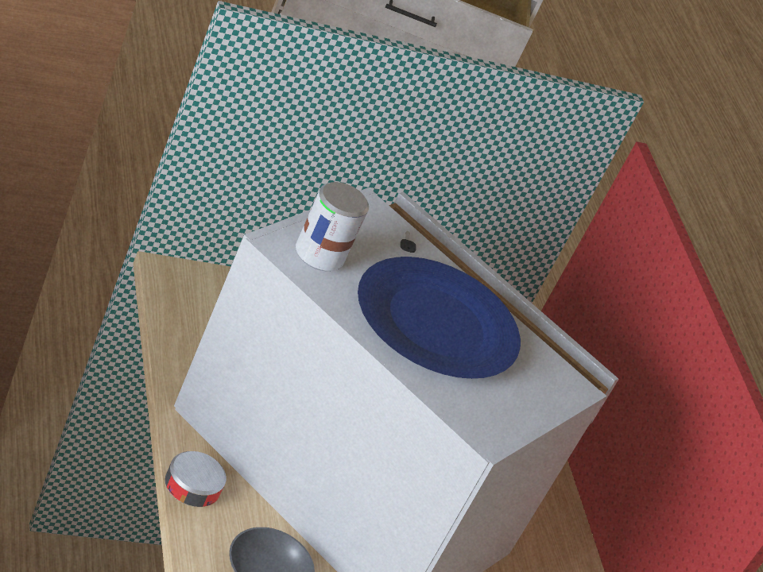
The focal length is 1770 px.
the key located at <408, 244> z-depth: 2.62 meters
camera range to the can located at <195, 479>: 2.56 meters
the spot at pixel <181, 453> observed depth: 2.59 meters
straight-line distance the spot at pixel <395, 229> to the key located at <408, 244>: 0.04 meters
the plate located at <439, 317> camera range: 2.52 meters
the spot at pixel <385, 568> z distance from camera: 2.51 meters
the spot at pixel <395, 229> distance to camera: 2.65 meters
